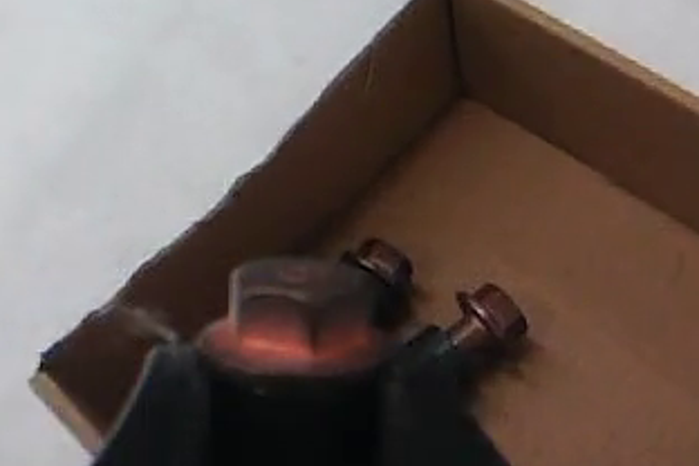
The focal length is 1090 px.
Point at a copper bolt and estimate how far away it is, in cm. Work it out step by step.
Location: (494, 323)
Opposite edges: (449, 330), (519, 307)
Span in the image = √((519 − 449)² + (330 − 307)²) = 74 px
Real span ≈ 1.9 cm
Depth = focal length × real span / span in the image = 1090 × 1.9 / 74 = 28.0 cm
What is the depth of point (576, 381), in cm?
27.5
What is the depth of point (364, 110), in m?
0.29
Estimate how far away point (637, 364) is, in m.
0.28
